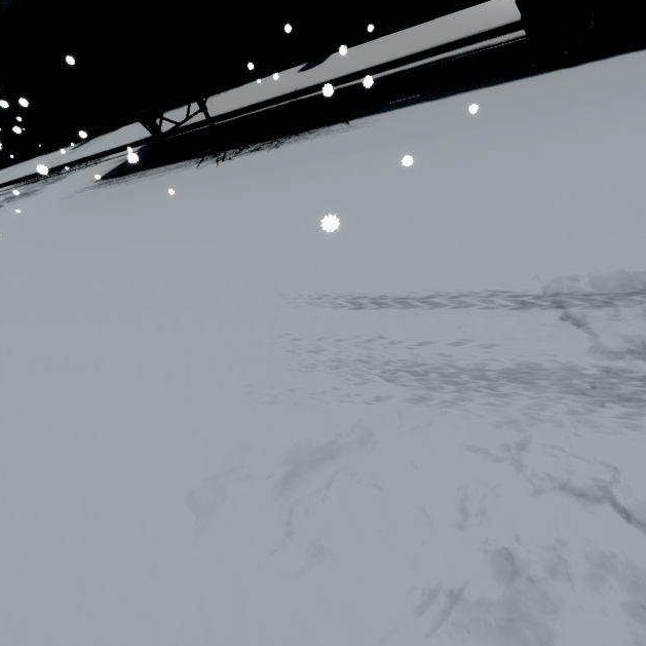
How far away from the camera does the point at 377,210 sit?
13.2 feet

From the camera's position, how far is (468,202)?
355cm

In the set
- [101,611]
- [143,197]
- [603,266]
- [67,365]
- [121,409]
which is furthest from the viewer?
[143,197]

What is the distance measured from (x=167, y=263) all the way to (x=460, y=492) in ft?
15.2

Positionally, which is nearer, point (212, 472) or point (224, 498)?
point (224, 498)

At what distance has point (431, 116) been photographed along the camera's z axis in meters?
5.65

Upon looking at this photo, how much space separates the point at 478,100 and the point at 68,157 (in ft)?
58.7

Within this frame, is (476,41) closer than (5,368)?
No

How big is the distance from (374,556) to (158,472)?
1.65 metres

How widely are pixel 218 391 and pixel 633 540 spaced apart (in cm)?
264

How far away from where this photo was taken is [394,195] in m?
4.15

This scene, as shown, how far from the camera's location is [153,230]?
5.95 m

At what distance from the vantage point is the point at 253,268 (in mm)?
3999

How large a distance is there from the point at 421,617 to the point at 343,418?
1.08m

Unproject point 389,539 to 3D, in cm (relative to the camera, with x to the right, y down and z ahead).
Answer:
(35, 113, 171)

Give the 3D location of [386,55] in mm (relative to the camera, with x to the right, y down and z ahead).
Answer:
(1742, -7309, 9012)

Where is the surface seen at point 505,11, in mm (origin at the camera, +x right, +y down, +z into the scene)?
(4587, -7808, 8259)

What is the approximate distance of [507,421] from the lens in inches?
75.8

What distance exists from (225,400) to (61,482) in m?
1.45

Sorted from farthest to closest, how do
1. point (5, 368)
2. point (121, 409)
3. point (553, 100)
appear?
point (553, 100) → point (5, 368) → point (121, 409)

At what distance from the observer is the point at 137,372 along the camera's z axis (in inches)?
130

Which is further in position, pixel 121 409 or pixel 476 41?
pixel 476 41

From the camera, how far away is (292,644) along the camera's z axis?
1.55 metres
